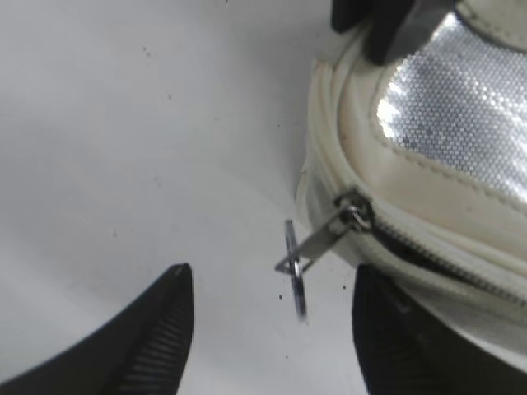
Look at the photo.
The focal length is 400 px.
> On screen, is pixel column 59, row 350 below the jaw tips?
Yes.
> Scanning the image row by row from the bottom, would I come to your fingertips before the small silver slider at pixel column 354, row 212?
Yes.
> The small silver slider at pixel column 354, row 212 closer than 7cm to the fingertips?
yes
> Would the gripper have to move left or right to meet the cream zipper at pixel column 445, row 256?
Right, no doubt.
